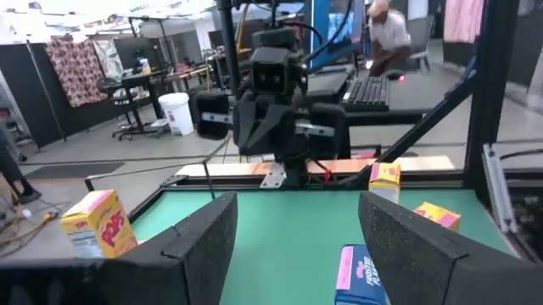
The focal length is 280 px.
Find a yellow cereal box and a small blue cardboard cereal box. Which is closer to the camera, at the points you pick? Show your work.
Yellow cereal box: at (383, 185), depth ≈ 39.5 cm
Small blue cardboard cereal box: at (359, 285), depth ≈ 24.5 cm
Compare the depths: 24.5 < 39.5
Closer to the camera: small blue cardboard cereal box
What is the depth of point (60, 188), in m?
3.140
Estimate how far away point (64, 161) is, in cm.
398.0
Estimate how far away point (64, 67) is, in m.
4.726
